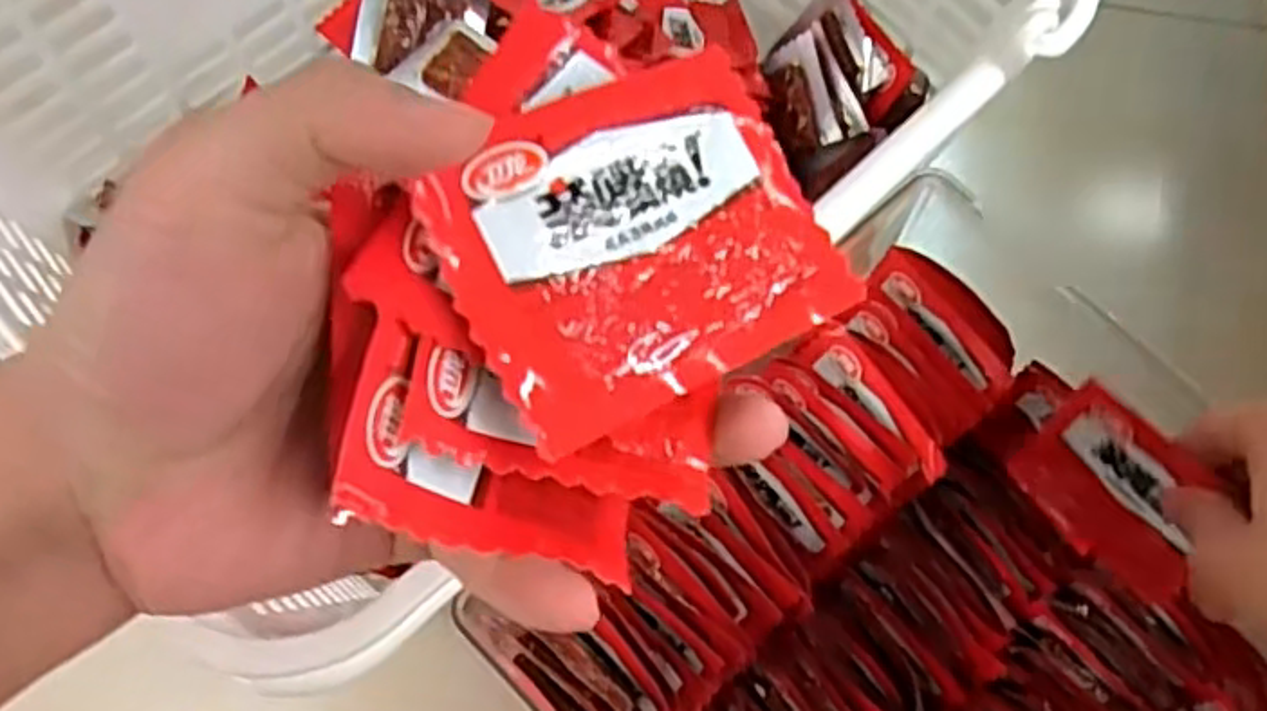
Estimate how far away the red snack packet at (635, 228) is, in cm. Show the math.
Opposite edges: (466, 323), (782, 148)
Actual size ≈ 6.7 cm
Apparent size = √((782 - 466)² + (323 - 148)²) = 361 px
Focal length ≈ 1040 px
Depth = focal length · actual size / apparent size = 1040 · 6.7 / 361 = 19.3 cm
